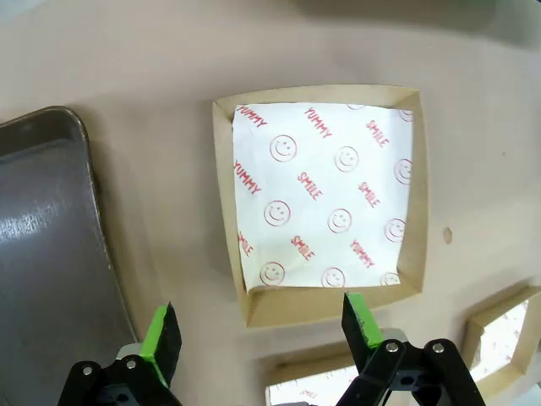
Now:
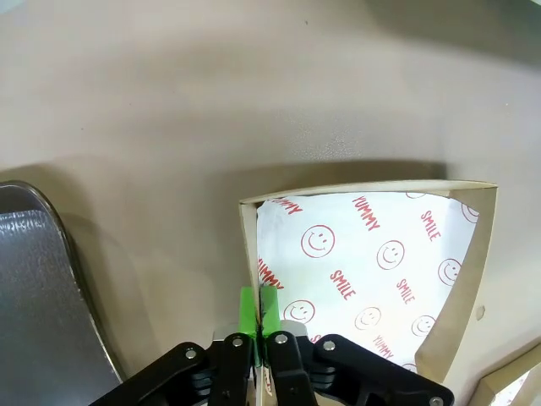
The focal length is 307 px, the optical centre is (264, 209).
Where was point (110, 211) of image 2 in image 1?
[131, 138]
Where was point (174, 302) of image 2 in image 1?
[176, 211]
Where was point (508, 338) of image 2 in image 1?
[487, 275]
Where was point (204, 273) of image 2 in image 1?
[200, 184]
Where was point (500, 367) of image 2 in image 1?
[486, 309]
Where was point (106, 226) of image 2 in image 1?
[127, 150]
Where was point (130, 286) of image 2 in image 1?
[142, 199]
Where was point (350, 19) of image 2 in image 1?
out of view
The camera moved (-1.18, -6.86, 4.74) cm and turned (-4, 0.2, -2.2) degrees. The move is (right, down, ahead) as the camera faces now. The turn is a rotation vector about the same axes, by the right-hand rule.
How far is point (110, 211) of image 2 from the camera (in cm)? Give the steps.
Same point in image 1: (131, 138)
Lens distortion: too large to triangulate
Depth by eye: about 14.7 cm
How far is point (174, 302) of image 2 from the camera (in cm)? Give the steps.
Same point in image 1: (176, 211)
Lens distortion: too large to triangulate
Depth by eye: about 16.4 cm
